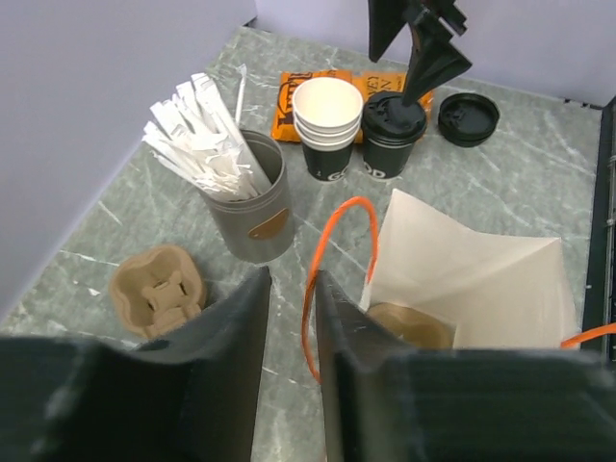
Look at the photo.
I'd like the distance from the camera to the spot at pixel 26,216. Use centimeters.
The camera is 49.7 centimeters from the spot at pixel 26,216.
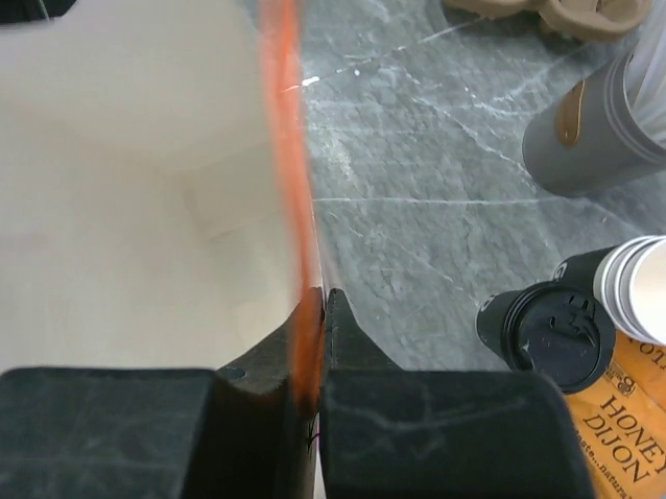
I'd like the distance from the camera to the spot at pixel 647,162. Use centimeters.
The camera is 31.1 centimeters from the spot at pixel 647,162.
